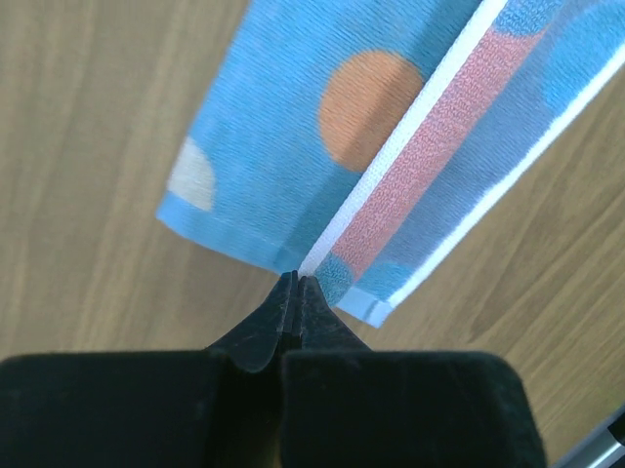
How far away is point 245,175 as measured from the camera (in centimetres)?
17.2

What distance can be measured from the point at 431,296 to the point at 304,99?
0.114 metres

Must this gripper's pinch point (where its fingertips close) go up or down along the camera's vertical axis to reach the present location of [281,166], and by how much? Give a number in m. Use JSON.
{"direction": "up", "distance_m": 0.049}

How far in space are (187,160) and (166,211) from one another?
0.091ft

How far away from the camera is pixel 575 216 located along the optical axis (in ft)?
0.574

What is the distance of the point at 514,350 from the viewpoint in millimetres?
206

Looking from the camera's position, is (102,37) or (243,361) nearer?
(243,361)

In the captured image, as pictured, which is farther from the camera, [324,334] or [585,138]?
[585,138]

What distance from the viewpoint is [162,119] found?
0.163 meters

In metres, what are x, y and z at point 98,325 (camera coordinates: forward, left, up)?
(0.208, 0.119, -0.047)

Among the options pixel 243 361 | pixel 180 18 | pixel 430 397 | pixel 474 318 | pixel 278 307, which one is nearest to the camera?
pixel 430 397

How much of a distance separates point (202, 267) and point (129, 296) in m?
0.045

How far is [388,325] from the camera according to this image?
20.2 centimetres

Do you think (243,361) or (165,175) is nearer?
(243,361)

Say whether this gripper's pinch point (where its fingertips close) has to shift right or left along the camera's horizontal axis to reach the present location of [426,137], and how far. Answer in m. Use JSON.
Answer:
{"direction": "right", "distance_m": 0.050}

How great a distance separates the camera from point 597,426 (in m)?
0.226

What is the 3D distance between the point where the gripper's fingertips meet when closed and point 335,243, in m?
0.022

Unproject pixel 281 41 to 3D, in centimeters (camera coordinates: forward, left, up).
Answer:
(14.9, 1.3, 7.8)

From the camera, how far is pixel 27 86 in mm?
160

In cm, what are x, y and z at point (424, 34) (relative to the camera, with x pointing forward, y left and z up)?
(14.5, -4.2, 7.9)

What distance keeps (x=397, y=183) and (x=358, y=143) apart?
0.082ft

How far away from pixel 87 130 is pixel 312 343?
0.488 feet

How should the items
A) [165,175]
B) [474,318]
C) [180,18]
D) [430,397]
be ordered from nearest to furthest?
[430,397] → [180,18] → [165,175] → [474,318]

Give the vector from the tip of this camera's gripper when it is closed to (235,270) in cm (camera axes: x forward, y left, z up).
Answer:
(4.2, 3.4, 0.1)

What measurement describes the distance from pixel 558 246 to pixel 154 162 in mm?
192

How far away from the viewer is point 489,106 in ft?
0.493

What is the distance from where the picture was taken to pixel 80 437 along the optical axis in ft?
0.098
